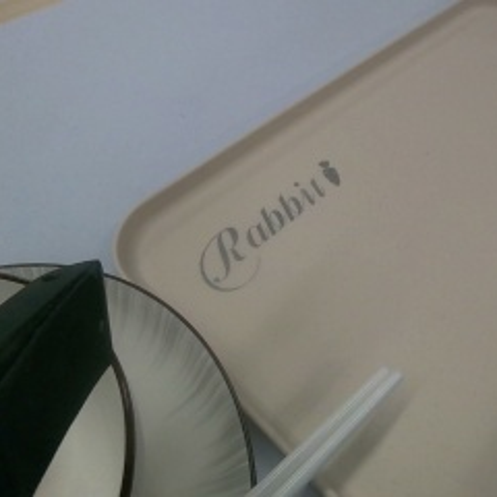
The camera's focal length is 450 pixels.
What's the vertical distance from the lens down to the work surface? The camera is at 18.4 cm.
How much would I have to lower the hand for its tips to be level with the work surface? The drop is 8.9 cm.
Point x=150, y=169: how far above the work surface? It's 0.0 cm up.
